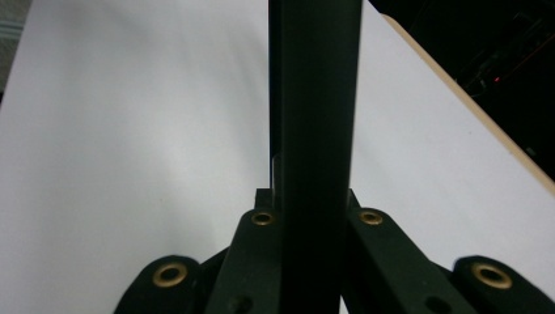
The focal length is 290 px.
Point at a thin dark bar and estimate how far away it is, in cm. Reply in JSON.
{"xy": [321, 22], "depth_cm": 4.2}
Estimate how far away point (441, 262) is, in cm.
20.7
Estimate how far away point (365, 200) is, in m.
0.219
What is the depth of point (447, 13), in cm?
134.1
